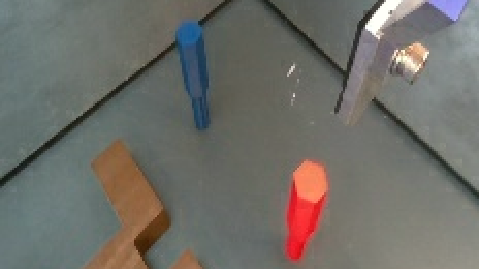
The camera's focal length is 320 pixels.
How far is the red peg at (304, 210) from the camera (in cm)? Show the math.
True size ~ 2.0 cm
Endpoints: (290, 208), (320, 213)
Apparent size = sqrt((320 - 290)**2 + (213 - 208)**2) = 30 px
Depth = focal length * true size / apparent size = 320 * 2.0 / 30 = 21.3 cm
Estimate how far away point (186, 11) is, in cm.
39.3
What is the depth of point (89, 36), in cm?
33.7
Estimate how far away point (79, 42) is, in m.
0.332
